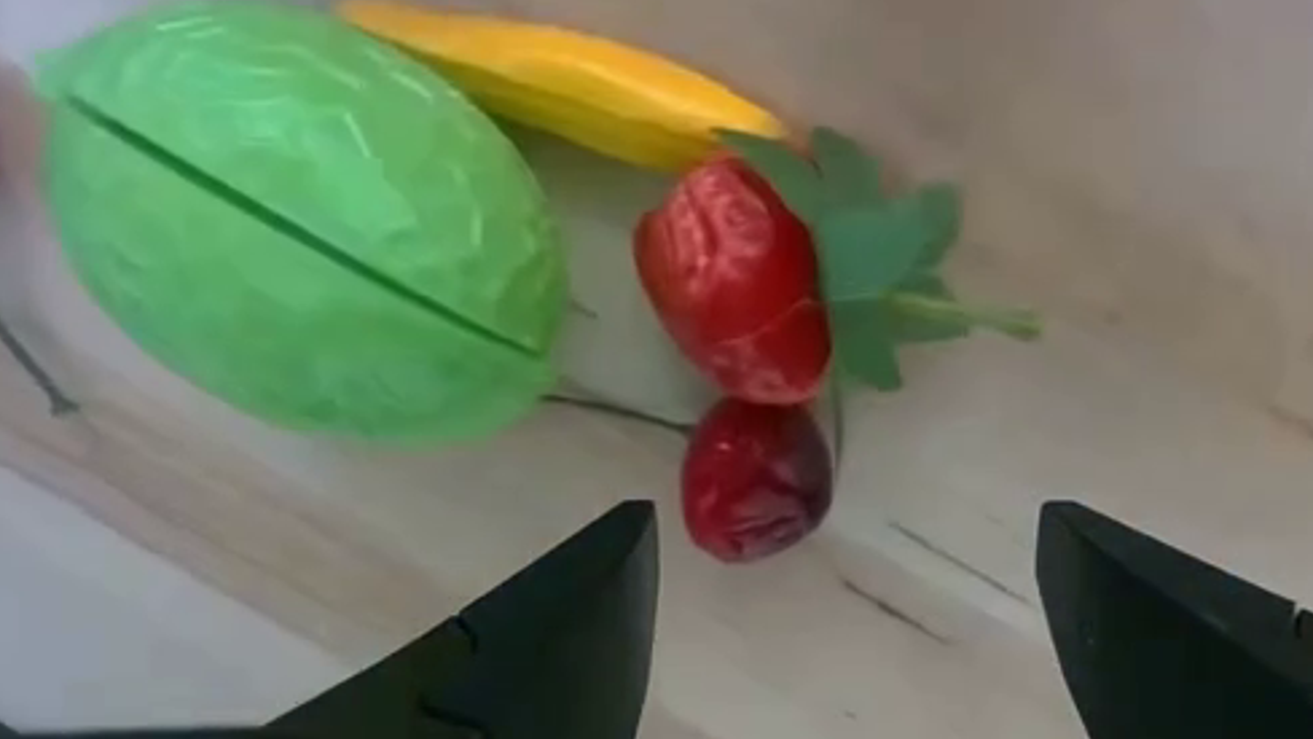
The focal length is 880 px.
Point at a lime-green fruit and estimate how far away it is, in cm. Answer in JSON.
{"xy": [299, 205], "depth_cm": 9.1}
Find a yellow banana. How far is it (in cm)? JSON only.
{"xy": [551, 79], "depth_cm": 11.4}
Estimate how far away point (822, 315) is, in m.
0.10
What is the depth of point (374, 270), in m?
0.09
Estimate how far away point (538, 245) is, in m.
0.10
